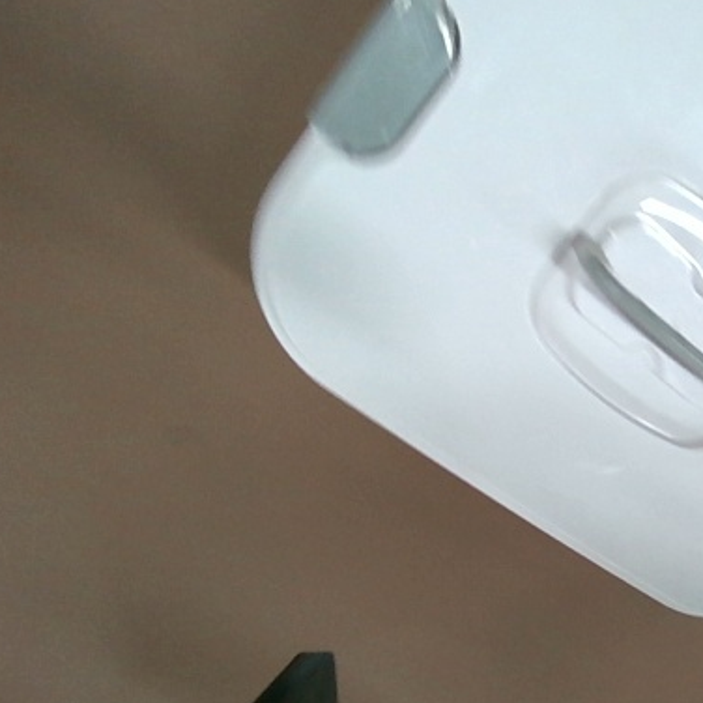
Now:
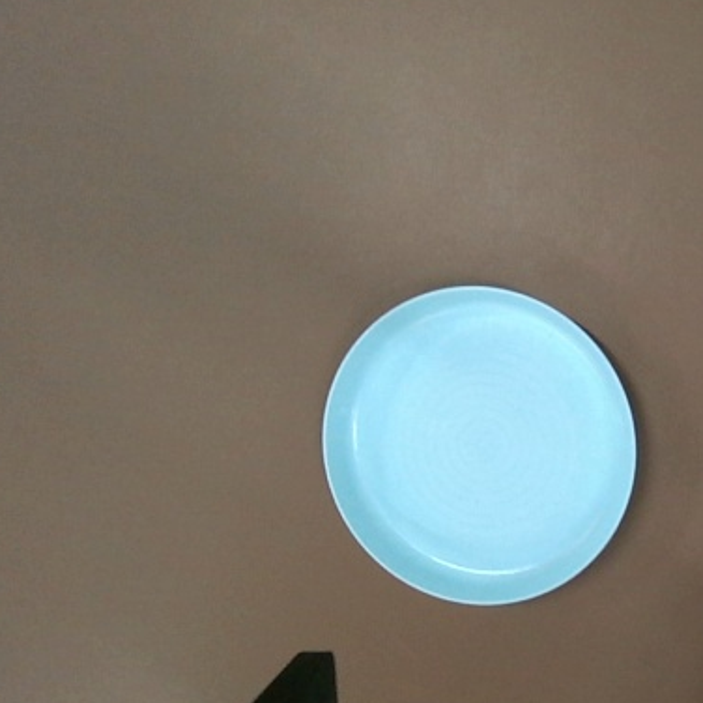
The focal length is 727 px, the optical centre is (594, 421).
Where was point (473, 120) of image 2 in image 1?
out of view
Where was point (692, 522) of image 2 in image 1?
out of view
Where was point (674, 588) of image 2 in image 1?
out of view
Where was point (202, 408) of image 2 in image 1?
out of view
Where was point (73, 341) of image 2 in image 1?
out of view
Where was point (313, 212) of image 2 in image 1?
out of view
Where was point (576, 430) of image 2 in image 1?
out of view
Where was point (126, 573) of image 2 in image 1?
out of view
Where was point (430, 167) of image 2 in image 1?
out of view
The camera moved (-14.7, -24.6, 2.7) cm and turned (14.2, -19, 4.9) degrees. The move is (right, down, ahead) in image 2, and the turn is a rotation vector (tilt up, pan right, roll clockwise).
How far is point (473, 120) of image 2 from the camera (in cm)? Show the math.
In image 1: out of view, so can't triangulate
Depth ≈ 41.1 cm
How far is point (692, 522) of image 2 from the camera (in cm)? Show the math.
In image 1: out of view, so can't triangulate
Depth ≈ 42.7 cm
